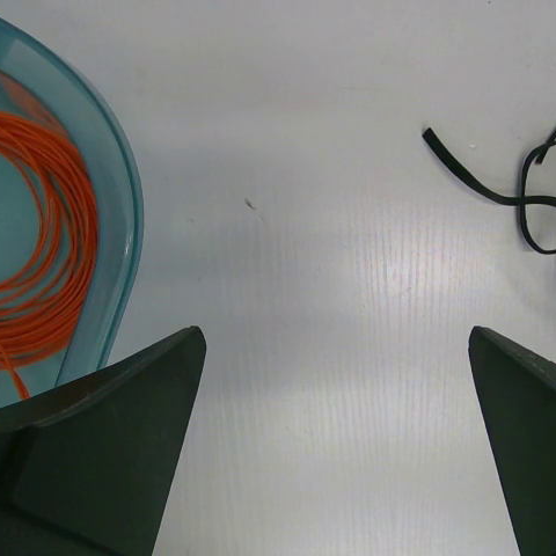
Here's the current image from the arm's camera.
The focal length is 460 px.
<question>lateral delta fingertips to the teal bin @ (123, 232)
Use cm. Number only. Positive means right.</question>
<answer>-8.0</answer>
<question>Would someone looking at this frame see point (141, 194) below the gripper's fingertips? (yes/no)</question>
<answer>No</answer>
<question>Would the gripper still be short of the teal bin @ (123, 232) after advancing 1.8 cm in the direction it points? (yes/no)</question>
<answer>Yes</answer>
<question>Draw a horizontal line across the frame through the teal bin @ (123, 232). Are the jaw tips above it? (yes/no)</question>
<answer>No</answer>
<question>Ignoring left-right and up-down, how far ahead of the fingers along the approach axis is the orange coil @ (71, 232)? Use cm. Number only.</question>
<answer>9.3</answer>
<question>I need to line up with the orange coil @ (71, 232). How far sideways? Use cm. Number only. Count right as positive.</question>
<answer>-14.2</answer>
